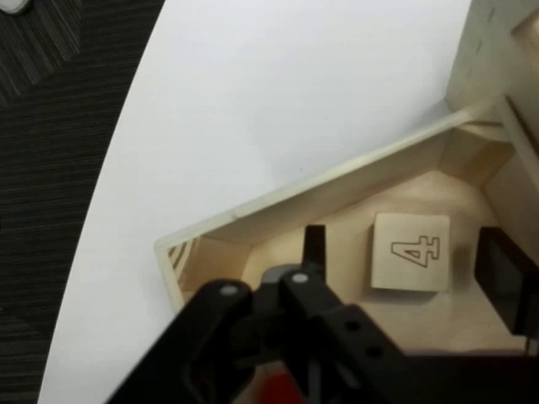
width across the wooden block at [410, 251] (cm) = 3.2
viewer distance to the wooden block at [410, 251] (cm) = 18.9
